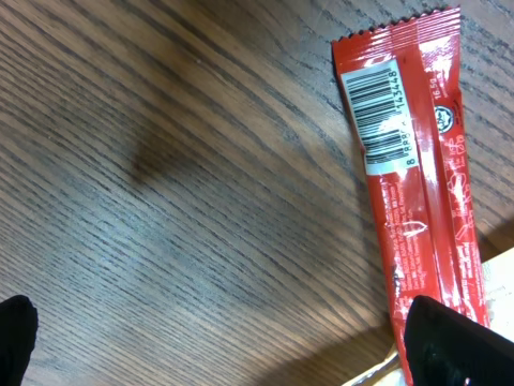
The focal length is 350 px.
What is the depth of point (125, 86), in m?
0.11
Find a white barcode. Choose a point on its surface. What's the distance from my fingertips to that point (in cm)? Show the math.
Where the fingertips would meet: at (211, 317), depth ≈ 9.5 cm
White barcode: at (377, 100), depth ≈ 10.4 cm
Forward = object depth - fingertip depth = 10.4 - 9.5 = 0.9 cm
Right of the fingertips ≈ 5.0 cm
Down from the fingertips ≈ -6.2 cm
Total distance = √(forward² + right² + down²) = √(0.9² + 5.0² + (-6.2)²) = 8.0 cm
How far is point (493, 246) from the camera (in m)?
0.12
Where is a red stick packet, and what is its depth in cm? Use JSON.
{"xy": [396, 59], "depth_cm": 10.0}
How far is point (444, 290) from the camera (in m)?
0.12
